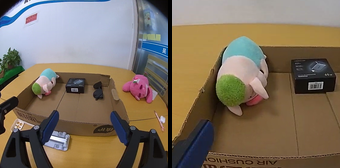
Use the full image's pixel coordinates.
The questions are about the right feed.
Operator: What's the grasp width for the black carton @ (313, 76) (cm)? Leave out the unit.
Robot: 10.4
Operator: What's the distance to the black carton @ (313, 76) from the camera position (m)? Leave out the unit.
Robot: 0.434
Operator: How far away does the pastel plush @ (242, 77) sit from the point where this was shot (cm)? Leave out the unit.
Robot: 33.7
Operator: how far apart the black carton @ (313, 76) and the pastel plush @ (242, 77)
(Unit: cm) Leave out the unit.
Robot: 17.5
